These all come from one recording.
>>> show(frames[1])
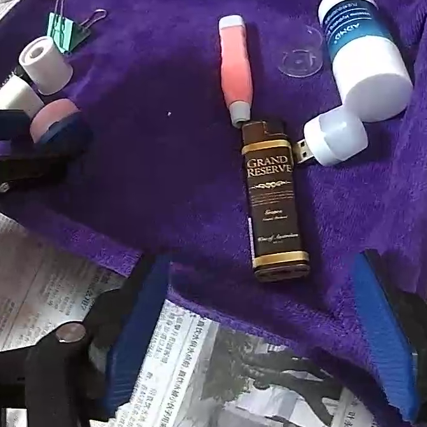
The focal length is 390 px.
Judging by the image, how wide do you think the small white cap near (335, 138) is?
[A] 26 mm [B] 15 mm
[A] 26 mm
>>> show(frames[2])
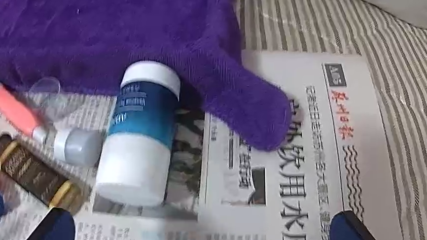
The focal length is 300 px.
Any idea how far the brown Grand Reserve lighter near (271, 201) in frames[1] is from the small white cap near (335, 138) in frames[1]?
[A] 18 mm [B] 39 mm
[B] 39 mm
